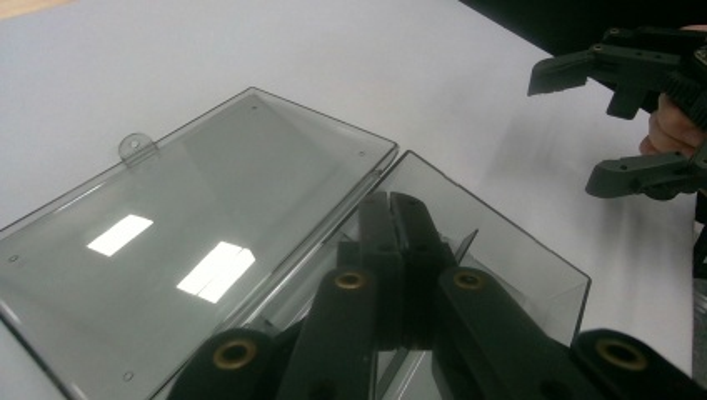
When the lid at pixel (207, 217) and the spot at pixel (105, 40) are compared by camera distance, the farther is the spot at pixel (105, 40).
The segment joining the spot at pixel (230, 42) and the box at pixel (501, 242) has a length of 253 millimeters.
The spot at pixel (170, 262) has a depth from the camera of 186 millimeters.
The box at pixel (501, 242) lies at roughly 211 millimeters from the camera.
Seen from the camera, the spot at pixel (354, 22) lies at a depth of 353 millimeters.
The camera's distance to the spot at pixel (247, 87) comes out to 269 millimeters.
